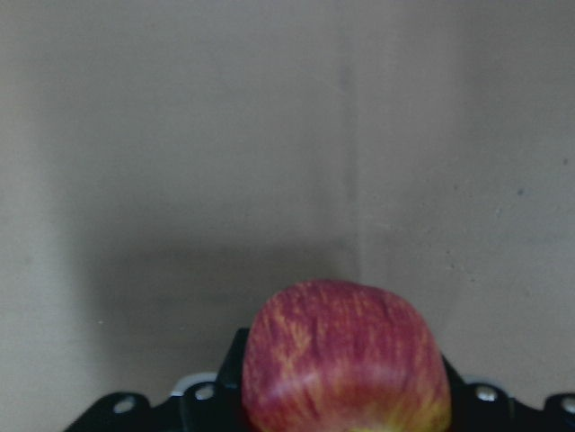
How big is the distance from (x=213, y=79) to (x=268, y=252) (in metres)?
0.063

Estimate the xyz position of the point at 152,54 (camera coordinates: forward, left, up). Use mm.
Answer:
(140, 47, 54)

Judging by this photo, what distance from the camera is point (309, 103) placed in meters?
0.142

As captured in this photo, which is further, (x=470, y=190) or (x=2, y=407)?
(x=2, y=407)

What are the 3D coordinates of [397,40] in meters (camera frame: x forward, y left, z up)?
(0.137, -0.035, 0.058)

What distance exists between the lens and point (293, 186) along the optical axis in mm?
147

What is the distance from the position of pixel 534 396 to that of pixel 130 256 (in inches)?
6.37

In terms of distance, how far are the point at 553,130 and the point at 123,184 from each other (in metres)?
0.151

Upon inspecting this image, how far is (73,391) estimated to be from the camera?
0.541 feet

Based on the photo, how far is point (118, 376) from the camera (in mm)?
163

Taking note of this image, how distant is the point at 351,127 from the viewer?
0.143m

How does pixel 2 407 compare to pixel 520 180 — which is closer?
pixel 520 180

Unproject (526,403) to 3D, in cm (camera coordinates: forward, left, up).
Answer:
(15.9, -9.1, -7.3)

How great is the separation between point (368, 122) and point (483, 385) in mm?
87

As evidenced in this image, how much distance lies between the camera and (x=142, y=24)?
13.9 cm

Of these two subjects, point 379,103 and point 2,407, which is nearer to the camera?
point 379,103

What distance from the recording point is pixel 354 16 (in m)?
0.136

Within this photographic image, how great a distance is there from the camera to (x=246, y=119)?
0.143m

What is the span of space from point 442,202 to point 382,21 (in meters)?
0.065

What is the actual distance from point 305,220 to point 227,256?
31 mm

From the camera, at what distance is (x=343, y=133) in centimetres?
14.3
